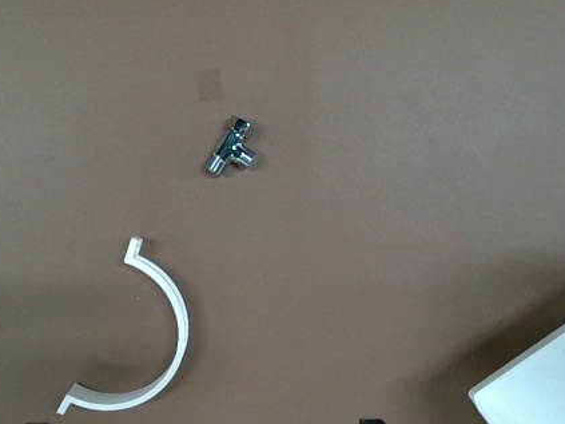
Q: The spot at 420,268 closer than 240 mm to the lens?
(A) No
(B) Yes
A: A
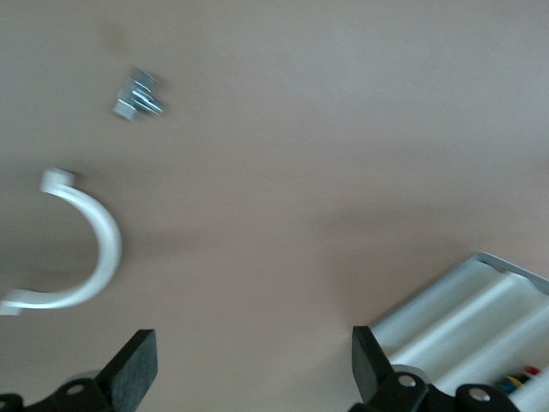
Q: The spot at 129,261 closer than 300 mm to the lens?
(A) No
(B) Yes
A: A
